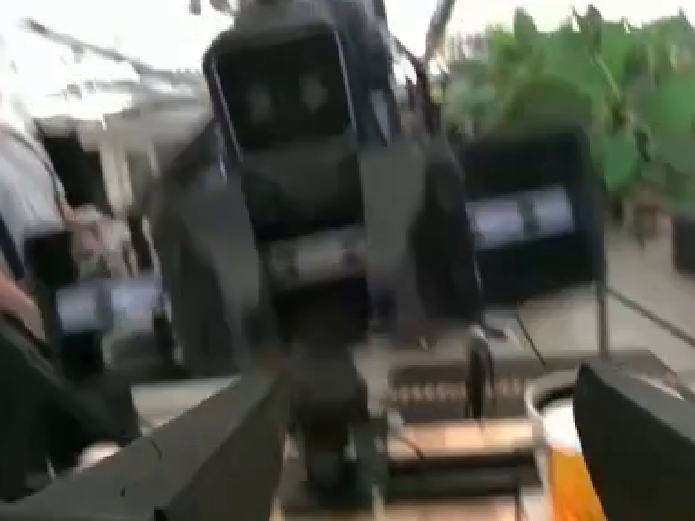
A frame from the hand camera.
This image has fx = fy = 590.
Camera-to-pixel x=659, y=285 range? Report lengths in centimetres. 437.5
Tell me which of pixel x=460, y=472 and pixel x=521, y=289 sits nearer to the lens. pixel x=521, y=289
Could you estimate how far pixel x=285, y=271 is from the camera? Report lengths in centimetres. 19.4
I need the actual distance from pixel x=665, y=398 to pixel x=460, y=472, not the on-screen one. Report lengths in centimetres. 61.1
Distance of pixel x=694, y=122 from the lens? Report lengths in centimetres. 36.1
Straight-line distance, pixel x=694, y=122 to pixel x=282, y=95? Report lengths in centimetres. 29.2
